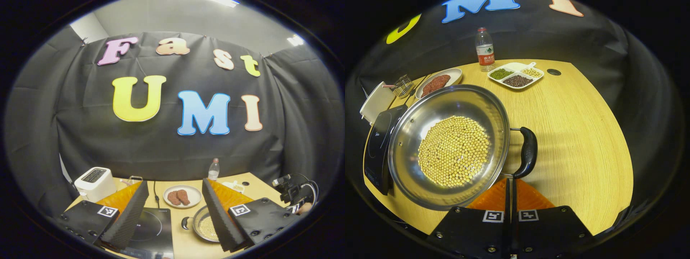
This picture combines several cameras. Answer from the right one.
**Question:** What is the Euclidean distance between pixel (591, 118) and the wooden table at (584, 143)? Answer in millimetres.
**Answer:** 92 mm

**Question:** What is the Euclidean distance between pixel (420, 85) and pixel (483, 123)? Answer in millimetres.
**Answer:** 404 mm

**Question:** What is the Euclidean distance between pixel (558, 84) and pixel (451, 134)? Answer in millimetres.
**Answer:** 344 mm

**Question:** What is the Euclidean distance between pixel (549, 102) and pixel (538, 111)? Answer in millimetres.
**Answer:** 49 mm

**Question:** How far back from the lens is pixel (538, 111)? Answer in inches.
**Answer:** 10.4 in

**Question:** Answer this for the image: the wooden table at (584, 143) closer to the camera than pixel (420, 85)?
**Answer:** Yes

